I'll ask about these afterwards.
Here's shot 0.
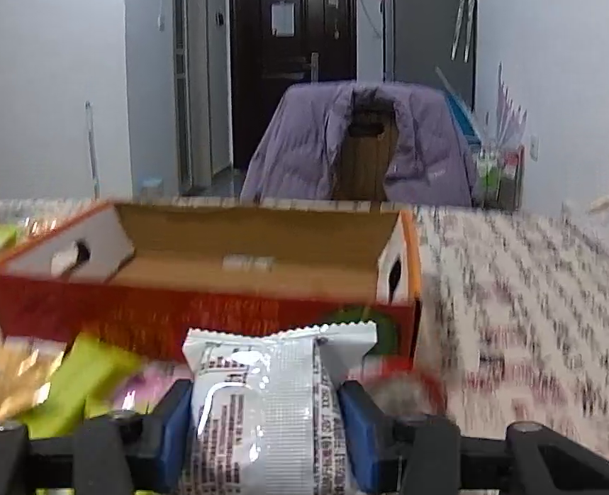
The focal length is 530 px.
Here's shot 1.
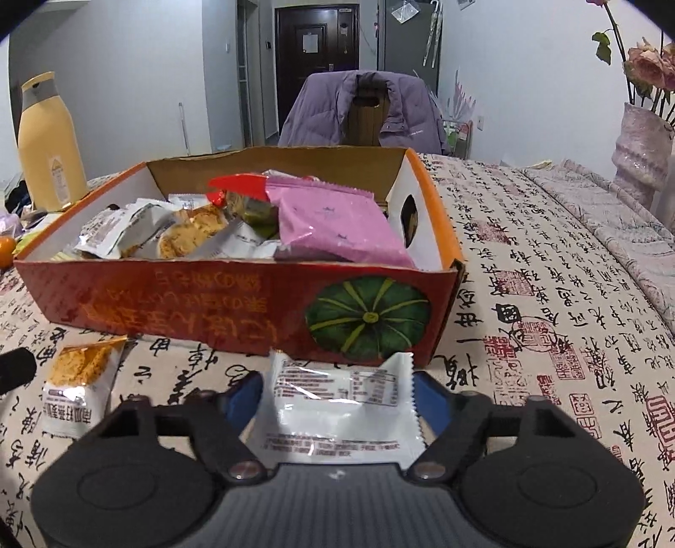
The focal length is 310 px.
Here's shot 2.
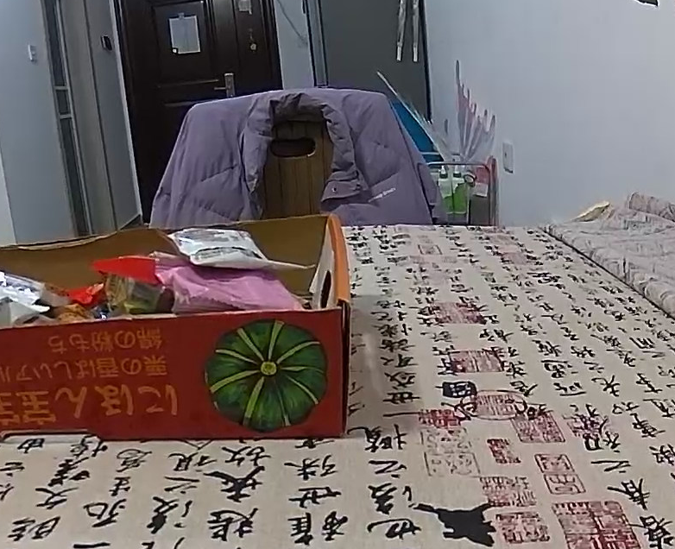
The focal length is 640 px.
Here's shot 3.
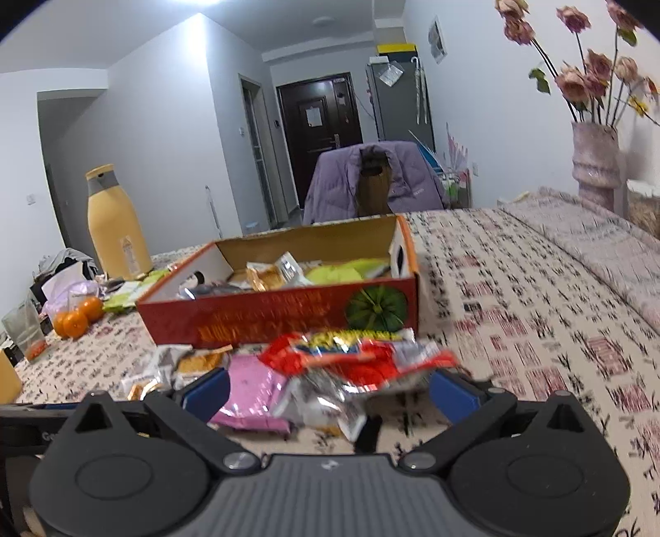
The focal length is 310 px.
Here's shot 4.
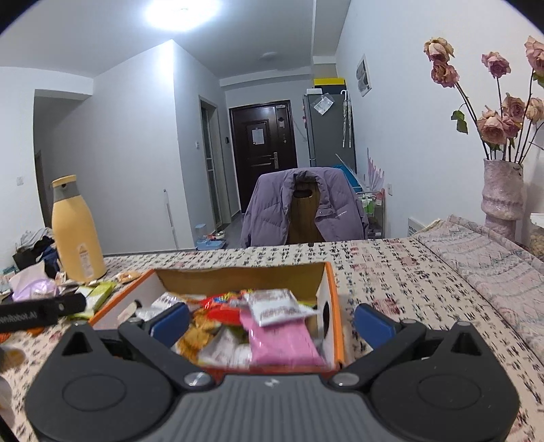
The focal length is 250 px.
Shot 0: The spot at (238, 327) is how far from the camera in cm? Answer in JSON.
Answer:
{"estimate_cm": 33.9}
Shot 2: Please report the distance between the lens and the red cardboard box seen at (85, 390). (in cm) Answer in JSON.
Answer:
{"estimate_cm": 30.3}
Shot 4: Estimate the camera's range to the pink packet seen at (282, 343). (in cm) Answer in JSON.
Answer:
{"estimate_cm": 22.5}
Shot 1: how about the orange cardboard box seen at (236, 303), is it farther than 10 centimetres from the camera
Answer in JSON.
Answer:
{"estimate": true}
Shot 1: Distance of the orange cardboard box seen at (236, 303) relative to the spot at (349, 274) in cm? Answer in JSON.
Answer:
{"estimate_cm": 5.9}
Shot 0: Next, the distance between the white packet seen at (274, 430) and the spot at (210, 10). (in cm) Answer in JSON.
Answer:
{"estimate_cm": 454.3}
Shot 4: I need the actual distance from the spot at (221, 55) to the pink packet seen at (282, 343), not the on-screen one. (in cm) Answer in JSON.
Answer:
{"estimate_cm": 402.8}
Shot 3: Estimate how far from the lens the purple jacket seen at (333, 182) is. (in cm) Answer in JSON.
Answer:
{"estimate_cm": 122.5}
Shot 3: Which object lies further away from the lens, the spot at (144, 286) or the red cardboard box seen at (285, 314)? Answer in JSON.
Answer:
{"estimate": "spot at (144, 286)"}
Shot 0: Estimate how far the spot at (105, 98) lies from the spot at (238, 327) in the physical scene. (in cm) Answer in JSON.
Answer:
{"estimate_cm": 281.1}
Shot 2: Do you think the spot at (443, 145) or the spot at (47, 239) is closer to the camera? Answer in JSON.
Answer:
{"estimate": "spot at (443, 145)"}
